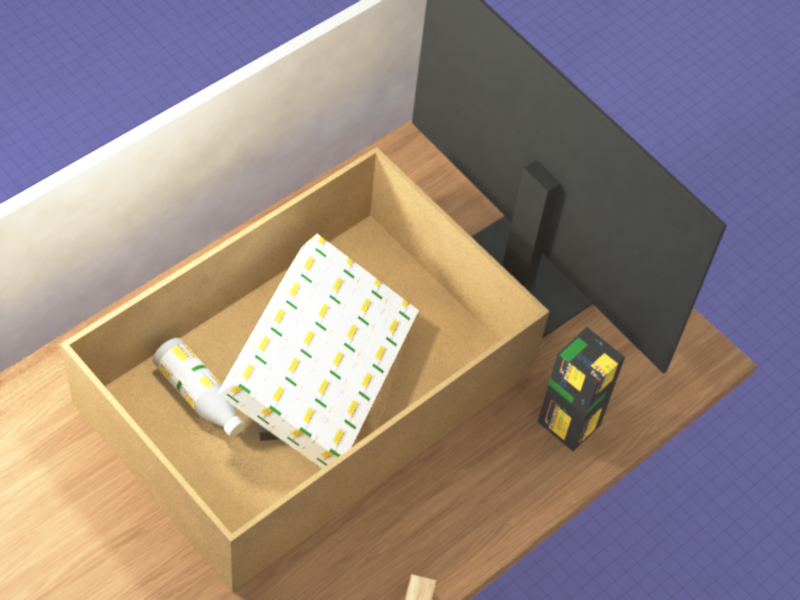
Depth check: is the box at (580, 388) in front of the spot at (584, 77) from the camera's point of view? Answer in JSON.
Answer: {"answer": true}
How far do you reckon the box at (580, 388) is from the monitor at (562, 182), in m? Answer in JSON.
Answer: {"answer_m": 0.31}
does the spot at (404, 422) exceed 1.2 metres in distance from the camera
Answer in JSON.
Answer: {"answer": true}
Say the depth of the monitor at (562, 182). (in m) Answer in JSON.
Answer: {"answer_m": 2.37}
Distance of the bottle at (196, 385) from the lens, in m? Answer in JSON.
Answer: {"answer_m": 2.39}
i need the depth for the spot at (720, 101)
(in m) Answer in JSON.
Answer: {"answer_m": 3.98}
Give the depth of the spot at (431, 234) relative to the camera. (in m) Answer in JSON.
Answer: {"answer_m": 2.52}
What's the camera depth reading for the spot at (613, 514), in m? Answer in JSON.
Answer: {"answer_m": 3.31}
